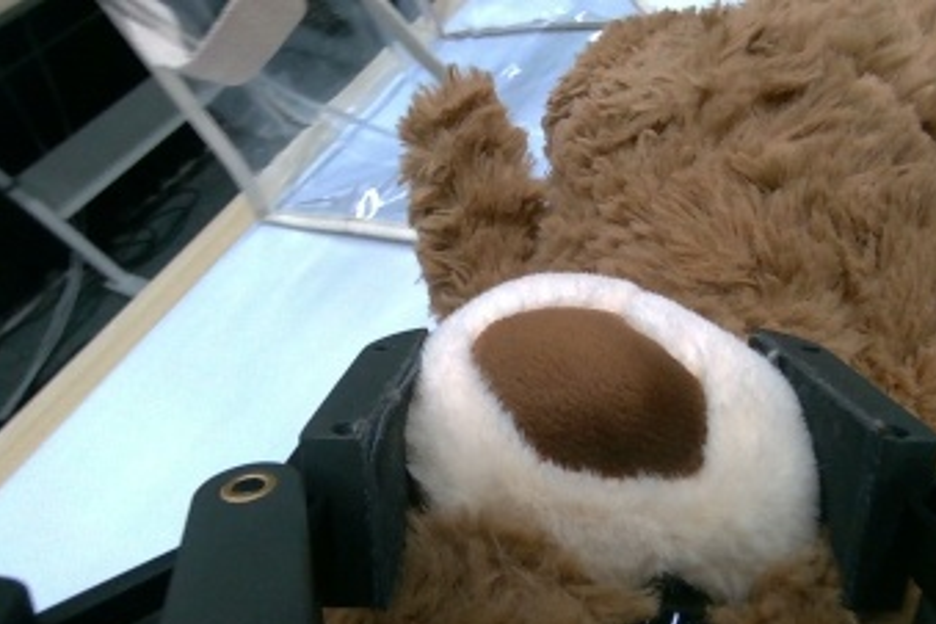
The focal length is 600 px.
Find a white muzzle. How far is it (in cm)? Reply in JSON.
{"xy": [592, 415], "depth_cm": 7.9}
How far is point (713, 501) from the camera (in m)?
0.08
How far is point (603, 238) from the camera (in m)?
0.13
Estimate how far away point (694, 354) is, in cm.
8.6
